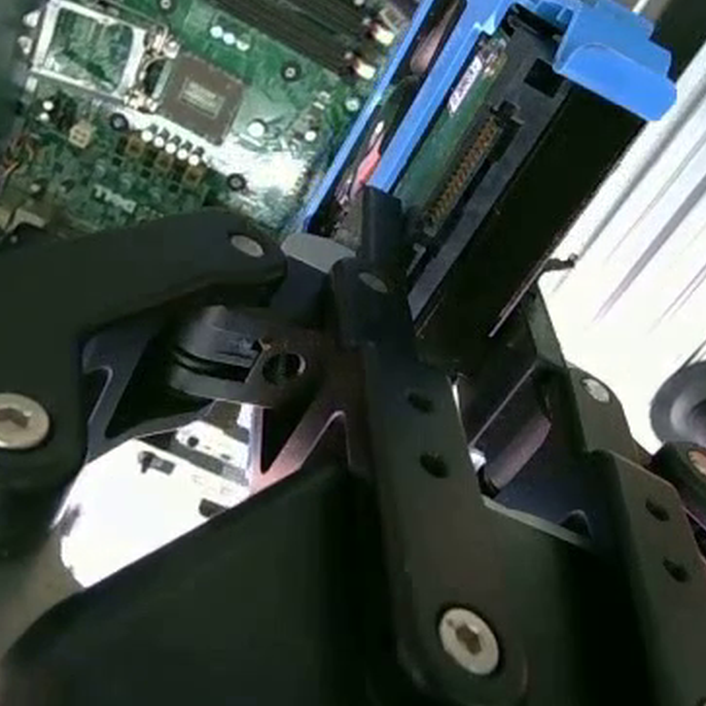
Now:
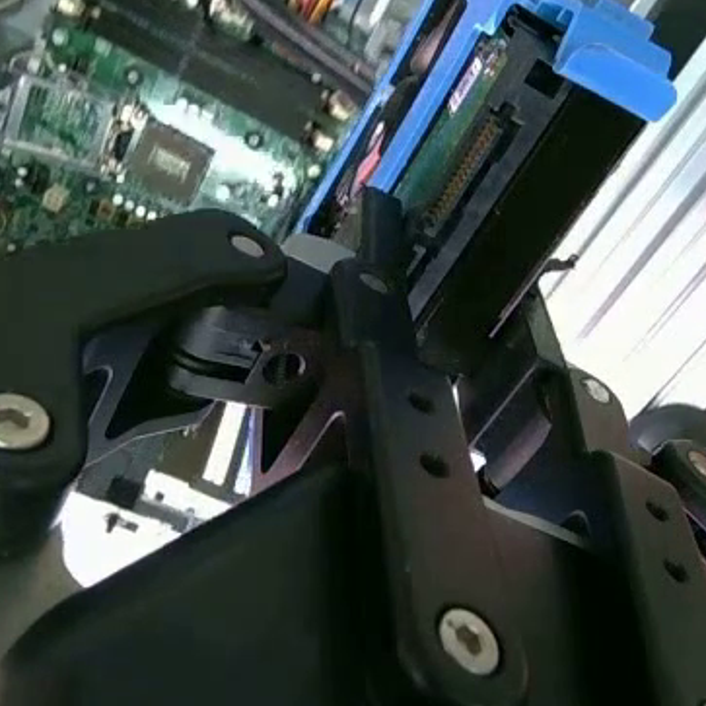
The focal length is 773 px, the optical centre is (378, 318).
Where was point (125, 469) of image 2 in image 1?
hidden
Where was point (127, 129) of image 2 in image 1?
[159, 59]
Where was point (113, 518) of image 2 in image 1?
[148, 457]
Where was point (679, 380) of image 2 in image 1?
out of view
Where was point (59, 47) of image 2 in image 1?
out of view
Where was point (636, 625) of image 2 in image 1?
on the gripper
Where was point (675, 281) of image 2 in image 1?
out of view
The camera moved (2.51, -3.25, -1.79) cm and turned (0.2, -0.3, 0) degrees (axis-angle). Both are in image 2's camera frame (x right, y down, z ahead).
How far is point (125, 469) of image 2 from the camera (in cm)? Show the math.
In image 1: hidden, so can't triangulate
Depth by eye ~ 41.3 cm
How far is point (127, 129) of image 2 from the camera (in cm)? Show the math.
In image 1: (159, 59)
Lens distortion: small
Corrected for the turn = (159, 59) rotated by (-0.2, 0.3, 0) degrees = (164, 62)
Parallax in y = 62 - 129 = -67 px
Pixels from centre = 62 - 318 = -256 px
Depth = (focal length * move down - pixels from centre * move ahead) / parallax = (773 * (-3.25) - (-256) * (-1.79)) / (-67) = (-2512.25 - 458.24) / (-67) = -2970.49 / (-67) = 44.3 cm
